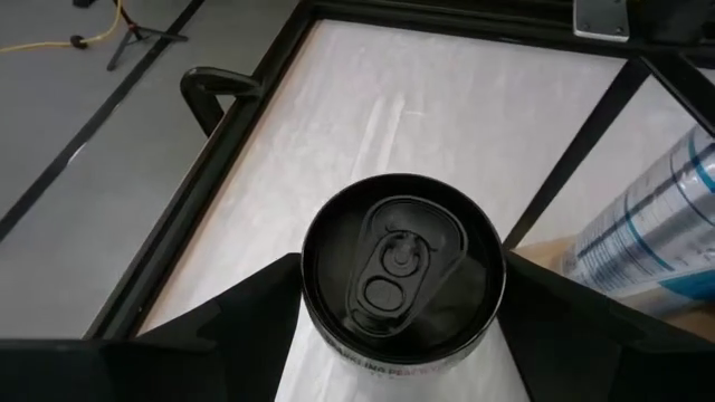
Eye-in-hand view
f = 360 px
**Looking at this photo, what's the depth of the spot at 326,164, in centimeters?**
30.2

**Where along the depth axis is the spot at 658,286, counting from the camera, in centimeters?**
13.1

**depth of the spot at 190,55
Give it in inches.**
67.9

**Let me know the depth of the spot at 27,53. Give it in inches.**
71.0

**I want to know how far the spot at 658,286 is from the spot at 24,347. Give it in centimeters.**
17.2

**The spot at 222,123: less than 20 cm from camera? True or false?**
false

